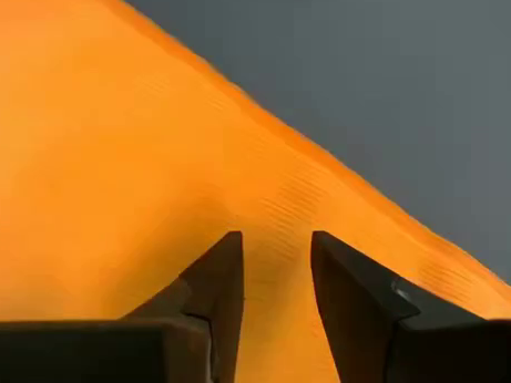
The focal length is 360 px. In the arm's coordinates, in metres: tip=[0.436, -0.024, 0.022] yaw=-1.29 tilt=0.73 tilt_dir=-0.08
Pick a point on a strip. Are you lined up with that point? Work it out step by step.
Strip: pixel (273, 206)
Spot straight below the gripper: (258, 256)
Offset right in the picture: about 0.005 m
Offset up in the picture: about 0.018 m
Picture right, in the arm's axes = (cos(yaw), sin(yaw)) = (cos(-1.29), sin(-1.29)) = (0.277, -0.961)
Picture up, in the arm's axes = (-sin(yaw), cos(yaw)) = (0.961, 0.277)
Move = offset right * picture right + offset up * picture up = 0.005 * (0.277, -0.961) + 0.018 * (0.961, 0.277) = (0.019, 0.000) m
Target = tip + move = (0.436, -0.024) + (0.019, 0.000) = (0.455, -0.024) m
Length of the move = sqrt(0.019^2 + 0.000^2) = 0.019 m
Lined up (within 0.02 m)? 0.019 < 0.02, so yes
